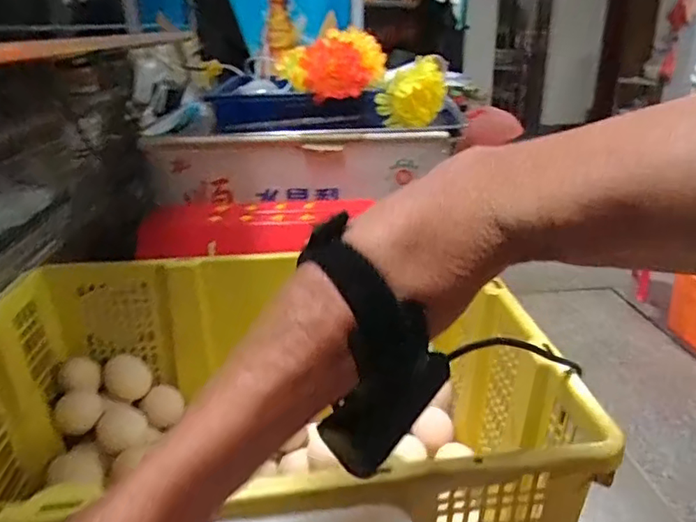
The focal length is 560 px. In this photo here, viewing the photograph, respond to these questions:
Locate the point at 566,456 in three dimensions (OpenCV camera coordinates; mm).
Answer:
(126, 113, 316)

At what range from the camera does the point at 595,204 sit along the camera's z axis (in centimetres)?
21.6

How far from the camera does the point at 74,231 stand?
2.526 feet

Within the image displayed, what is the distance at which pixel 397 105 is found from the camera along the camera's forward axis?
0.794 m

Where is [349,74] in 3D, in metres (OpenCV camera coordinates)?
(0.003, -0.271, 0.812)

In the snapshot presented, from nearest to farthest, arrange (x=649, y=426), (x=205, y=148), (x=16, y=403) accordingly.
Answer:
(x=16, y=403) → (x=205, y=148) → (x=649, y=426)

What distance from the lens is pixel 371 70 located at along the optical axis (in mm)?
841

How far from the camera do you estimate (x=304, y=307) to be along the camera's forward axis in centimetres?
22.9

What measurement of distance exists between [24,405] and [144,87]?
62.6cm

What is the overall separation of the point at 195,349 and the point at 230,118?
0.420 m

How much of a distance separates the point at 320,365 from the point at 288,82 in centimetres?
73.8

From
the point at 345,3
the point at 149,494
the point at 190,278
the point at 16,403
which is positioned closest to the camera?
the point at 149,494

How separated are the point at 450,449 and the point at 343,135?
43.9 cm

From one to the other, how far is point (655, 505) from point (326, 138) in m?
1.511

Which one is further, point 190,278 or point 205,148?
point 205,148

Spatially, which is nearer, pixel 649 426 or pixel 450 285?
pixel 450 285

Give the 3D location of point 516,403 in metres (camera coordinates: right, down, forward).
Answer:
(0.144, 0.122, 0.470)

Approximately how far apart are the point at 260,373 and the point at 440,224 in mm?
97

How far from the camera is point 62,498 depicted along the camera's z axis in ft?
1.022

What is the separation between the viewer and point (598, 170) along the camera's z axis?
0.215 metres

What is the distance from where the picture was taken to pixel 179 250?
0.747 m

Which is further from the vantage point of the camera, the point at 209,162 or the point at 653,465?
the point at 653,465

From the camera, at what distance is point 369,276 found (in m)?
0.233
